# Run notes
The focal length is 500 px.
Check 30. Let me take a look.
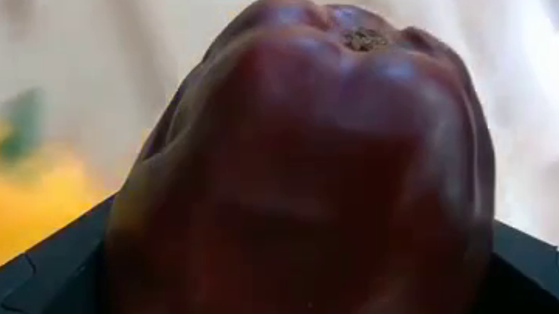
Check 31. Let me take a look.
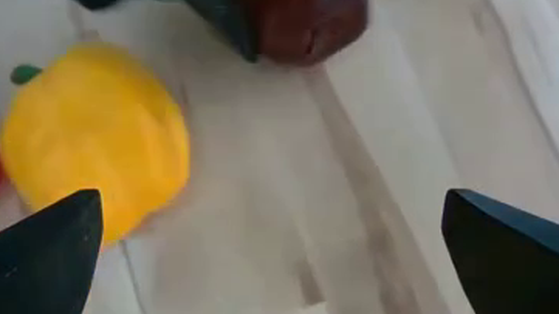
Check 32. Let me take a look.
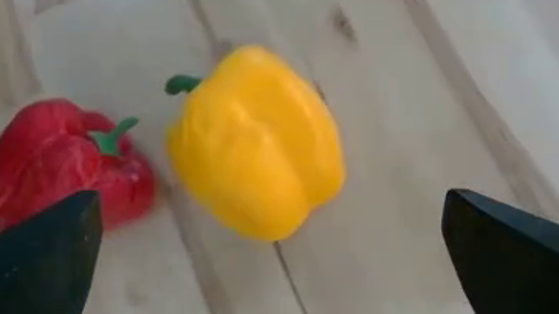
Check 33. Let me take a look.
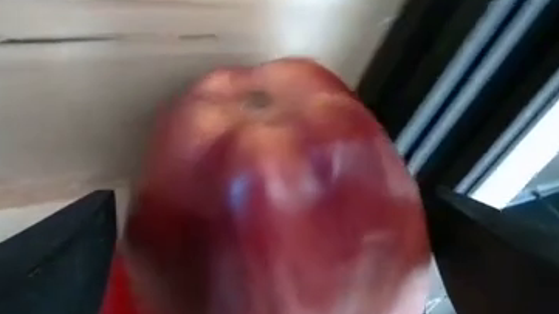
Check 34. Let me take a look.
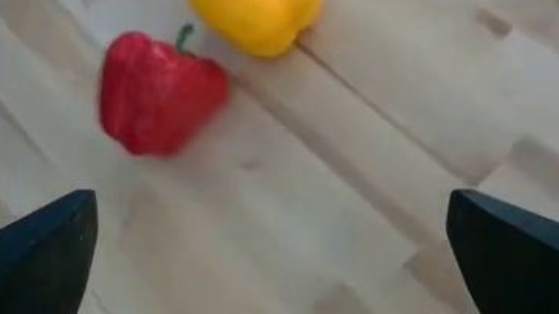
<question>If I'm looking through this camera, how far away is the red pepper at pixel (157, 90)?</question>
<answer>28 cm</answer>
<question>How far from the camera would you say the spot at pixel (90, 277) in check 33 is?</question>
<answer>9 cm</answer>
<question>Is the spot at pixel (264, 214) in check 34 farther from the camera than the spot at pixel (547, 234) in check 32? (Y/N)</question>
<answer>Y</answer>
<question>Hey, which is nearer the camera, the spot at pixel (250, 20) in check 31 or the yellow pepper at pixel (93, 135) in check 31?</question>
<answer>The yellow pepper at pixel (93, 135) in check 31</answer>
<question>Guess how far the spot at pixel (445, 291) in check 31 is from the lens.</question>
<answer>26 cm</answer>
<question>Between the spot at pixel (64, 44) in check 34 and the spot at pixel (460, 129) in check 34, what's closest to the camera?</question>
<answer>The spot at pixel (460, 129) in check 34</answer>
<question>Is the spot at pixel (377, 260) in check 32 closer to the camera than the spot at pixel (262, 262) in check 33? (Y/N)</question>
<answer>N</answer>
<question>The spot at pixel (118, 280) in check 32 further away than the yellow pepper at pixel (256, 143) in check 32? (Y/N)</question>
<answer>Y</answer>
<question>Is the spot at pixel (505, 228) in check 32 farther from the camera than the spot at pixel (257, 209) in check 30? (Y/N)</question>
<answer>Y</answer>
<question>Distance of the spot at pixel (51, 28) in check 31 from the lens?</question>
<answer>26 cm</answer>
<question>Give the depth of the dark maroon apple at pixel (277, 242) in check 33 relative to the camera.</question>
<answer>9 cm</answer>
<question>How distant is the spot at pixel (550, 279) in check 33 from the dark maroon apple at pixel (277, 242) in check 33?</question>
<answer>4 cm</answer>
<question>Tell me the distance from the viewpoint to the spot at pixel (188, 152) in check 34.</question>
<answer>33 cm</answer>
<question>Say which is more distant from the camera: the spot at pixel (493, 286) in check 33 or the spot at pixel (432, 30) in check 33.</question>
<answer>The spot at pixel (432, 30) in check 33</answer>
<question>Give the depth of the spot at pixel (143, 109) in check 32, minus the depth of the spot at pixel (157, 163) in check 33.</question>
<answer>18 cm</answer>
